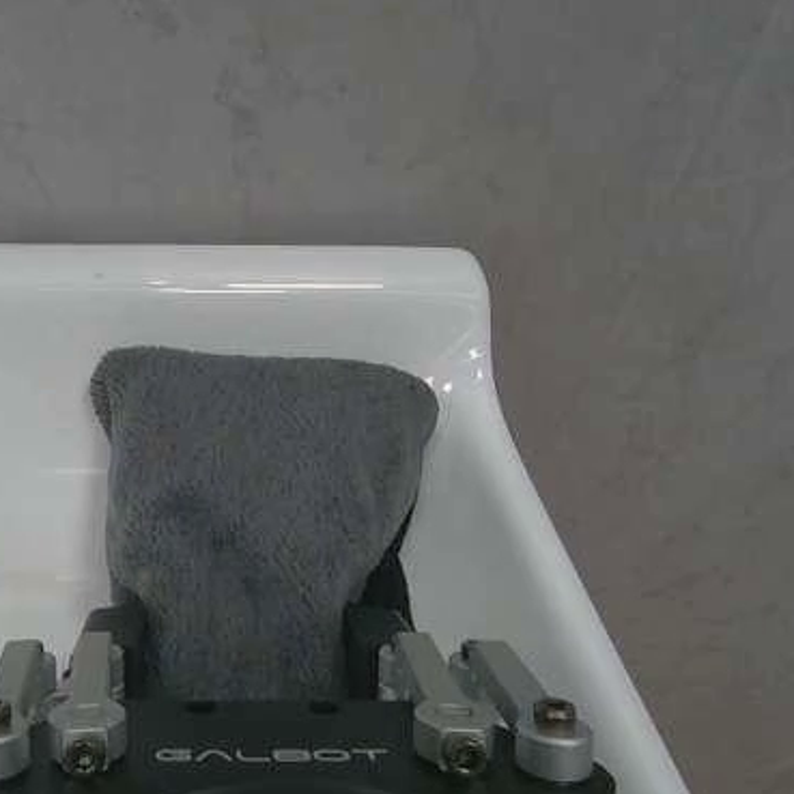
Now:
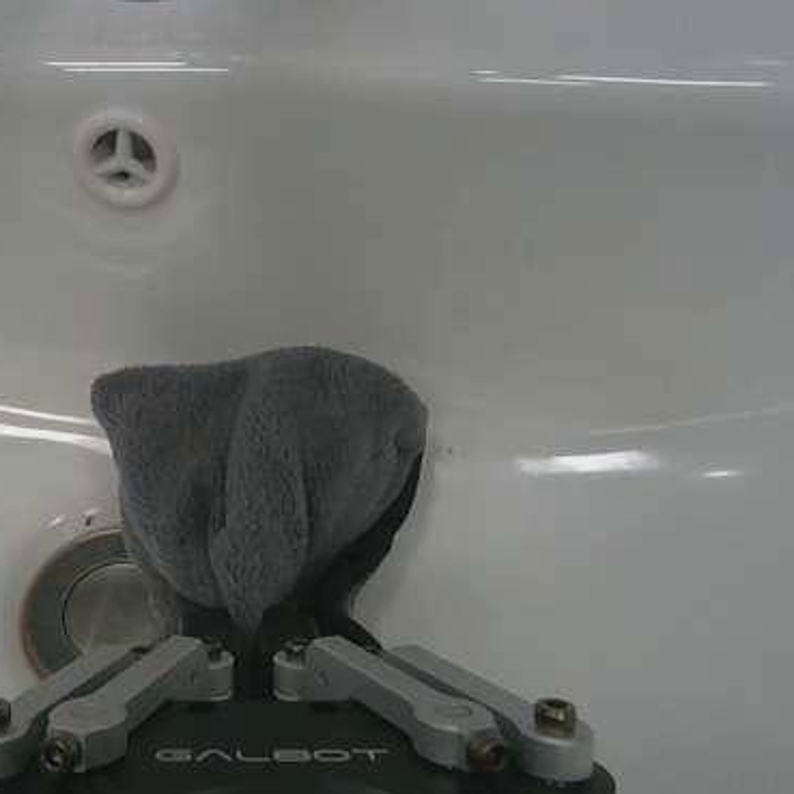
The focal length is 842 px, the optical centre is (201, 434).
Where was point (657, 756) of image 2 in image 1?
out of view
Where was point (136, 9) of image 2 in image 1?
out of view
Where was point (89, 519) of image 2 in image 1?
out of view
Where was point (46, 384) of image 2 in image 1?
out of view
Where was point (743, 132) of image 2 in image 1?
out of view
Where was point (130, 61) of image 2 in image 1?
out of view
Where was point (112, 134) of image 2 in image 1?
out of view
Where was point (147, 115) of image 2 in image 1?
out of view
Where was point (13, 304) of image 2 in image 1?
out of view
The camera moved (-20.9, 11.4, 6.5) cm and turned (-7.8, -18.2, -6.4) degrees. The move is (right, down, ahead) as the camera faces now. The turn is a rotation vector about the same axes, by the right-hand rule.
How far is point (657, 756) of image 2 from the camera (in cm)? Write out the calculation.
In image 1: out of view, so can't triangulate
Depth ≈ 22.1 cm
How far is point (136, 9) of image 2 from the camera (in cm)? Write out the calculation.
In image 1: out of view, so can't triangulate
Depth ≈ 23.6 cm
